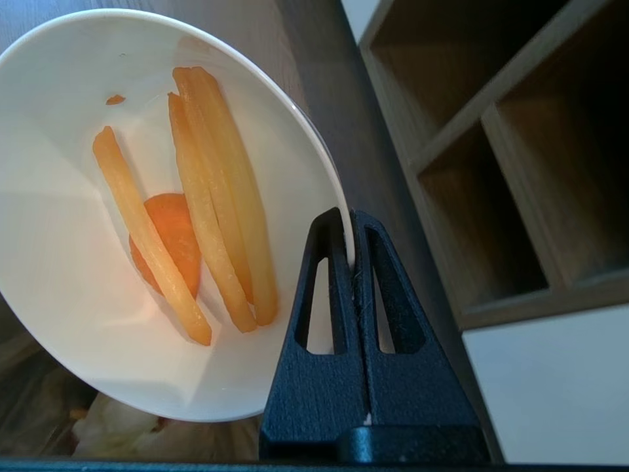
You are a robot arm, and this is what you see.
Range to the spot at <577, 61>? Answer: 32.7 cm
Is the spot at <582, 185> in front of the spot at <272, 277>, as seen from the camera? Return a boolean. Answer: False
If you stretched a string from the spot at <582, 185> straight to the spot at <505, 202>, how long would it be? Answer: 12.9 cm
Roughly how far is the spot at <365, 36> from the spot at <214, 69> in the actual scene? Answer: 49.3 cm
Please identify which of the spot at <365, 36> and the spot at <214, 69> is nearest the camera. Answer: The spot at <214, 69>
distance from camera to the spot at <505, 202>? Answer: 49.9 cm
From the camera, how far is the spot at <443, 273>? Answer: 46.5 cm
